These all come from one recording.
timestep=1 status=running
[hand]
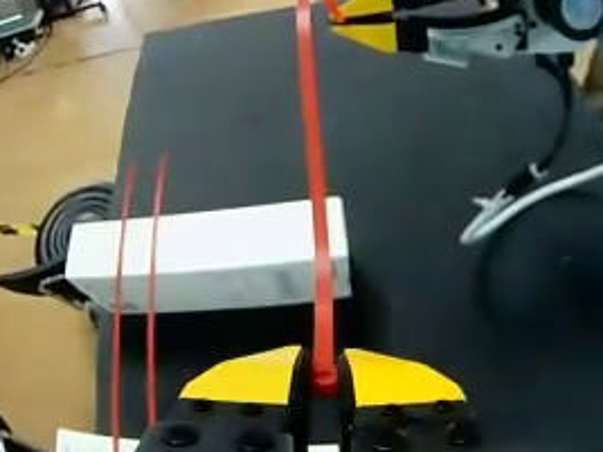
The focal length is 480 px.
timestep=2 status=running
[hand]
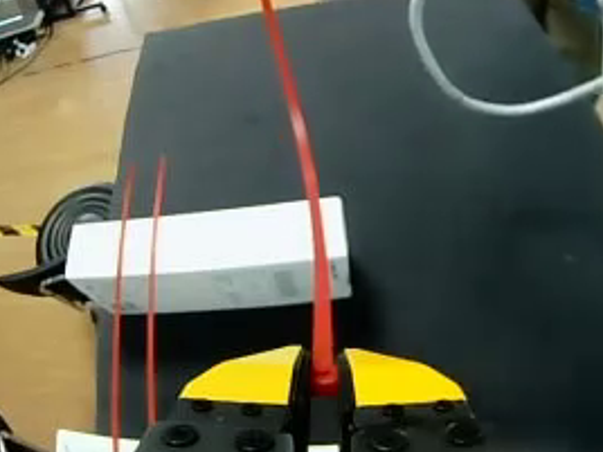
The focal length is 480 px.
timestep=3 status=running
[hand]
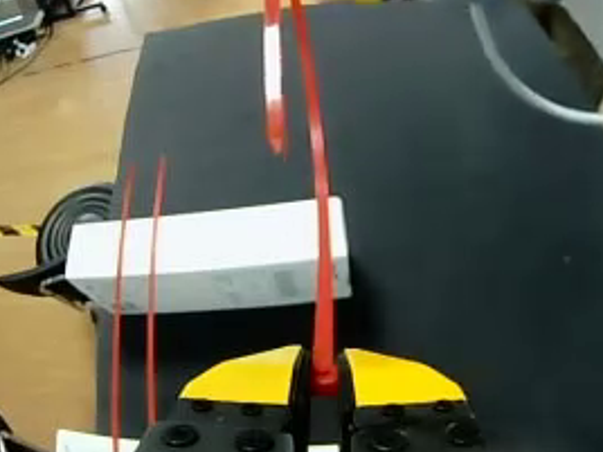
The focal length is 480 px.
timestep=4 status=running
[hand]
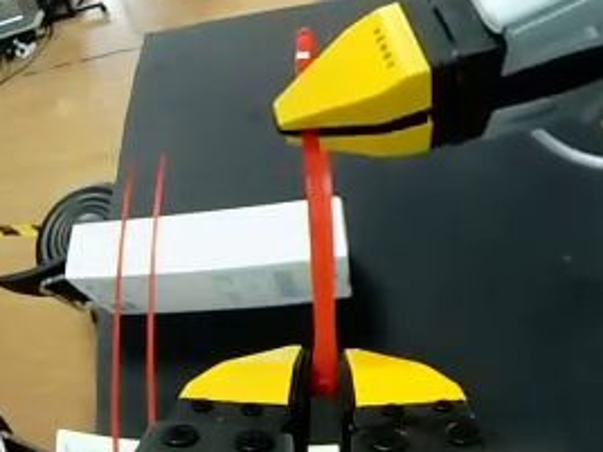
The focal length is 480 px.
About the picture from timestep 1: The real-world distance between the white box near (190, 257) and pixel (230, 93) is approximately 0.338 m.
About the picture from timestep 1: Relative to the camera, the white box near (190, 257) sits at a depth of 0.431 m.
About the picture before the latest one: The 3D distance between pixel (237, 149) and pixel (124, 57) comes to 1.698 m.
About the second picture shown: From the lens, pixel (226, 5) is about 2.113 m away.
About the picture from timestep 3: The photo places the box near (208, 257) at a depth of 0.428 m.
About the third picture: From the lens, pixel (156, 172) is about 0.626 m away.
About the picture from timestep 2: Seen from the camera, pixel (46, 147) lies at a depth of 1.784 m.
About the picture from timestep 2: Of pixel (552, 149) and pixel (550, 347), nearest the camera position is pixel (550, 347).
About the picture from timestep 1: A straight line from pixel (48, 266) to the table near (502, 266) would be 0.729 m long.
